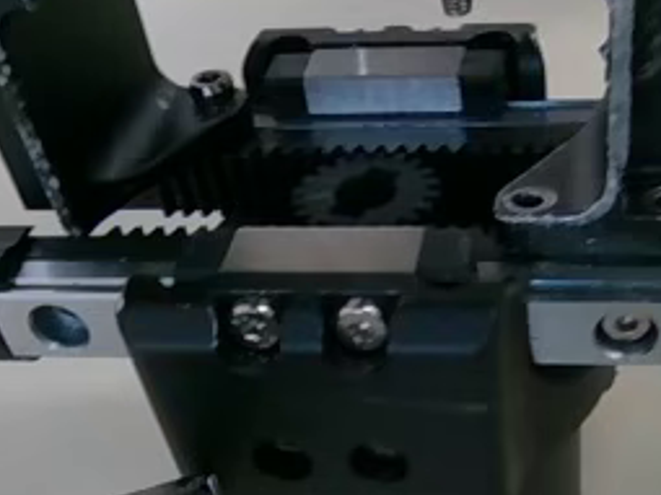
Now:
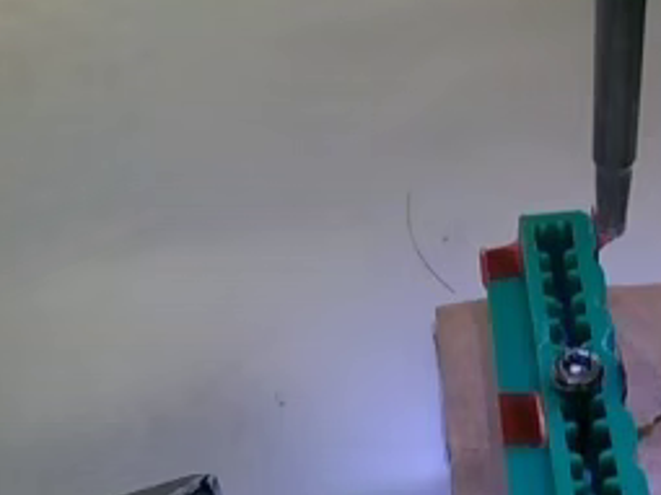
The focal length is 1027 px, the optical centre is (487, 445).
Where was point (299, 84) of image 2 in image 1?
out of view
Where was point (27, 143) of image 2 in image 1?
out of view
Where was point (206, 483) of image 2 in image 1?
on the gripper
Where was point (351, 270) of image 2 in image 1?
out of view
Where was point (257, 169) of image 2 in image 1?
out of view
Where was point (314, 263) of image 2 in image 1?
out of view
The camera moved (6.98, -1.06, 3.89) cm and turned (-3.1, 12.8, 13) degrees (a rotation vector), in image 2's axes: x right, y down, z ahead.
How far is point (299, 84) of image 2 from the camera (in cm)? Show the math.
Same point in image 1: out of view, so can't triangulate
Estimated depth ≈ 16.4 cm
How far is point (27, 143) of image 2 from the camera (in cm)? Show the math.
Same point in image 1: out of view, so can't triangulate
Estimated depth ≈ 16.0 cm
